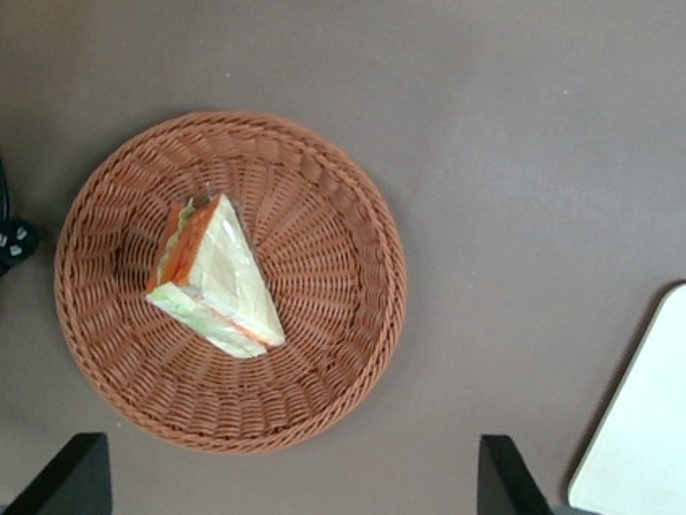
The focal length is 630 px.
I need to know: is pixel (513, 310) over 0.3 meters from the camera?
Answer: yes
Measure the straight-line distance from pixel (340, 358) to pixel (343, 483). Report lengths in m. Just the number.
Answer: 0.141
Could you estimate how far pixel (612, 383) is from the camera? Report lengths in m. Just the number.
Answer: 0.615
